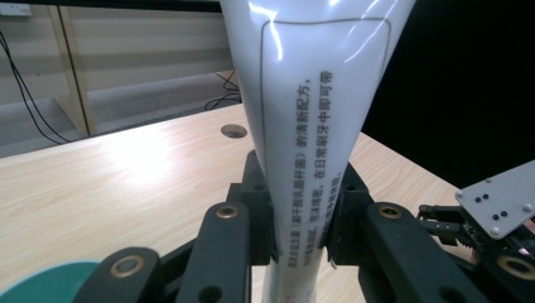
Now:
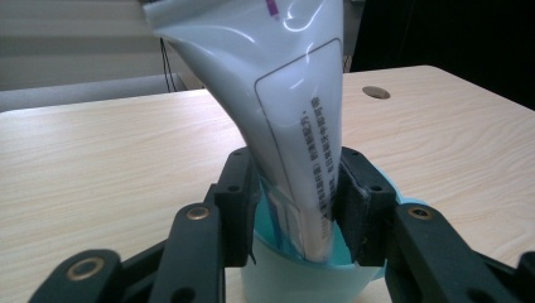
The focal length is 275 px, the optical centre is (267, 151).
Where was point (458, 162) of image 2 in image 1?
hidden
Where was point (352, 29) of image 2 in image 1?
hidden
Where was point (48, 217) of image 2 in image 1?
out of view
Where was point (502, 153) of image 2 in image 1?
hidden
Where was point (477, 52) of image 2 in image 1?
hidden
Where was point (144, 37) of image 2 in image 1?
out of view
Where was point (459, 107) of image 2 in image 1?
hidden
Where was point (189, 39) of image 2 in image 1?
out of view
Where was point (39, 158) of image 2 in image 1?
out of view
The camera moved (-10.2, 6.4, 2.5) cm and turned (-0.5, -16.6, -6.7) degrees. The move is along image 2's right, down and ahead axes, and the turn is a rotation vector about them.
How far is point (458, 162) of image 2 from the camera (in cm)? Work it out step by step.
Same point in image 1: hidden, so can't triangulate
Depth ~ 34.3 cm
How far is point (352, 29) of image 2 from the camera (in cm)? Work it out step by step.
Same point in image 1: hidden, so can't triangulate
Depth ~ 141.5 cm
